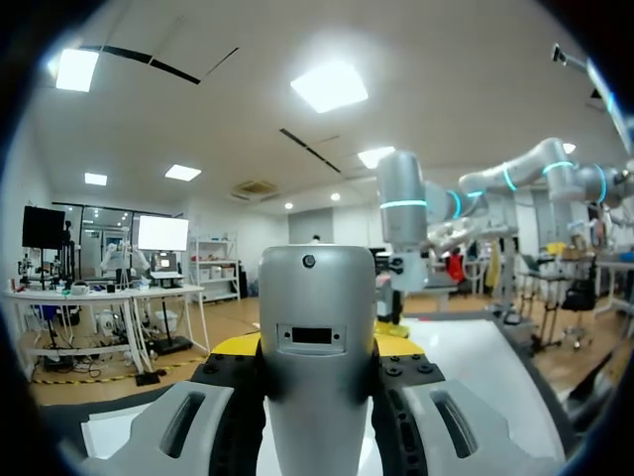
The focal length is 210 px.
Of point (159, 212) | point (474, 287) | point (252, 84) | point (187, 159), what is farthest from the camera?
point (159, 212)

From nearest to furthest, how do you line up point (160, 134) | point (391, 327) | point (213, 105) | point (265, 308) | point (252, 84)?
point (265, 308), point (391, 327), point (252, 84), point (213, 105), point (160, 134)

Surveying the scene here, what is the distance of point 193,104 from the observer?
62.27 inches

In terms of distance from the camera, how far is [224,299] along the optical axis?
4718 millimetres

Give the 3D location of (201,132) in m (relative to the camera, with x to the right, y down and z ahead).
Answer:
(-1.565, -1.471, 2.116)

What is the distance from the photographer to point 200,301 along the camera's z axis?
1.792m

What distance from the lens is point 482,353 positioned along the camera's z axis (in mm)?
339

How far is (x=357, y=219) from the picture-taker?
5.618m

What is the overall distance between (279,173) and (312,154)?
918mm

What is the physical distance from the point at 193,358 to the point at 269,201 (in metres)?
4.271

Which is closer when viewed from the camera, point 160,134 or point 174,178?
point 160,134

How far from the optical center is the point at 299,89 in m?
1.576

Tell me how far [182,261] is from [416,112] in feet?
17.767

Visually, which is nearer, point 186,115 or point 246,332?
point 186,115

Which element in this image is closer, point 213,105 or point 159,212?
point 213,105

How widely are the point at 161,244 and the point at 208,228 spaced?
121.00 inches

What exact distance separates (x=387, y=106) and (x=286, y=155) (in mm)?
1749

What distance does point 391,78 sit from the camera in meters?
1.467

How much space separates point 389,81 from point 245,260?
16.986 ft

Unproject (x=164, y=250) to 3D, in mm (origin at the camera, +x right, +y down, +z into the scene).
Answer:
(-1737, 56, 1854)

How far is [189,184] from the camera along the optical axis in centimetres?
368.7

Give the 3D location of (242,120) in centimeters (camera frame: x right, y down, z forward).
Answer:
(-95.4, -149.7, 206.6)

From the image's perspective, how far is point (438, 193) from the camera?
1.397 feet
